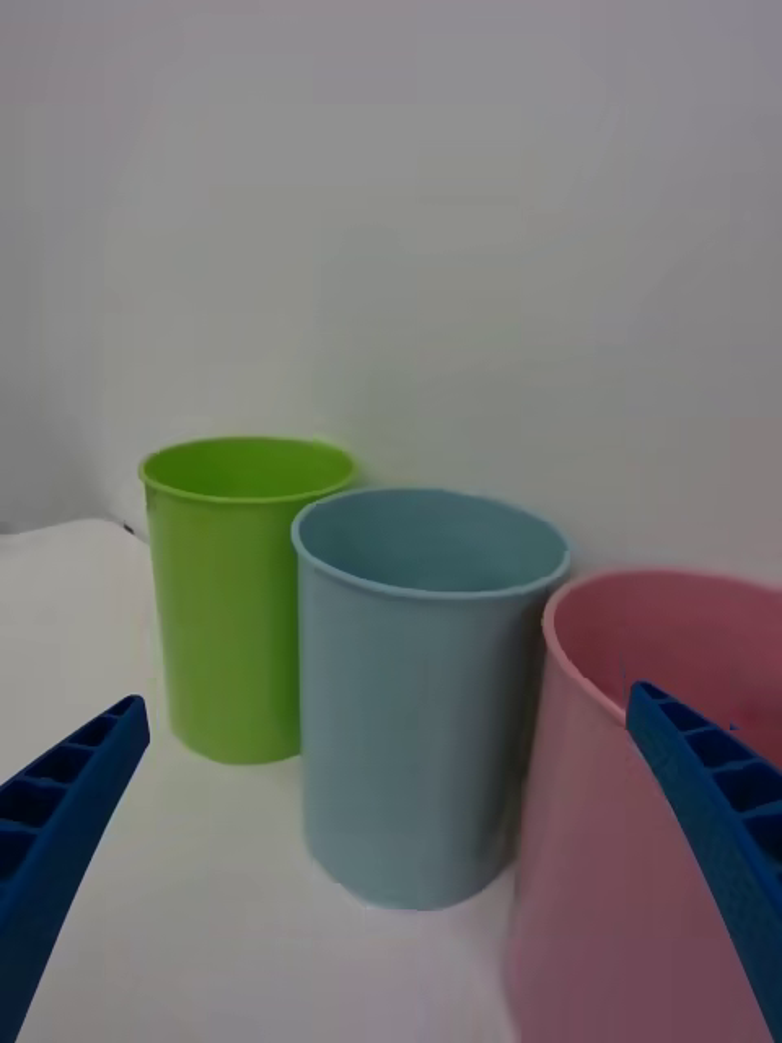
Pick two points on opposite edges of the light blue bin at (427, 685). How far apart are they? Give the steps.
Physical span ~ 26.7 cm
Edges: (430, 489), (430, 910)
Apparent span = 910 - 489 = 421 px
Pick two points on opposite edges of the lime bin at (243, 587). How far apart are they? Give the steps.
Physical span ~ 26.6 cm
Edges: (250, 437), (250, 763)
Apparent span = 763 - 437 = 326 px
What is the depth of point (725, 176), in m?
0.311
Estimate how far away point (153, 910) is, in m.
0.379
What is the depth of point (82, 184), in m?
0.726
